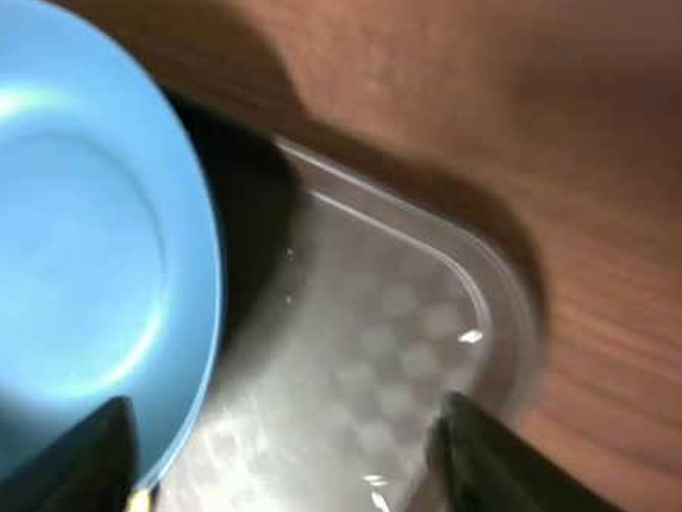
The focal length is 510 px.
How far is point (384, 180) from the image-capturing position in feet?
0.651

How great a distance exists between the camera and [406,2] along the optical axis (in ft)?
0.634

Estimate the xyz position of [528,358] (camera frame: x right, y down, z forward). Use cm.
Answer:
(6.5, 3.6, 18.9)

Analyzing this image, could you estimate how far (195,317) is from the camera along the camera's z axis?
184 mm

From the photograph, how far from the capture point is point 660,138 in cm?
18.7

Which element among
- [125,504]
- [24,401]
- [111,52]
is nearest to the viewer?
[125,504]

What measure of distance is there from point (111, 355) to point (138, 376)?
1.6 centimetres

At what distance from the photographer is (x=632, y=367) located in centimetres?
19.3

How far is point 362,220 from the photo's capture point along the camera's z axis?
0.648 feet

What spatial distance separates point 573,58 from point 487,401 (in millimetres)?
126

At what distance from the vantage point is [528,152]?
0.630 ft

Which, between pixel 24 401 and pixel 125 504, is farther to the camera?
pixel 24 401

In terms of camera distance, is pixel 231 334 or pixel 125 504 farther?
pixel 231 334

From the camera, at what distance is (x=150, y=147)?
0.190 metres

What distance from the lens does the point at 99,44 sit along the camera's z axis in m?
0.161

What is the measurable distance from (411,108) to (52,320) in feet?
0.592

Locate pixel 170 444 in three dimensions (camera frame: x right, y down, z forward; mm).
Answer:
(-55, 61, 159)

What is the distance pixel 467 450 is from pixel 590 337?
0.131 m

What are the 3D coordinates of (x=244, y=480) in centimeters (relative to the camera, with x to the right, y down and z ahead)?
(-4.1, 9.5, 21.1)

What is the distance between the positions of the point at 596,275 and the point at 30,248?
9.19 inches

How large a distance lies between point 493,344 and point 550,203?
55mm

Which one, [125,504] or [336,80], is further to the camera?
[336,80]

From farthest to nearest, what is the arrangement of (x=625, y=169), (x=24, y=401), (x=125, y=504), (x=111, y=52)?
(x=24, y=401) → (x=625, y=169) → (x=111, y=52) → (x=125, y=504)
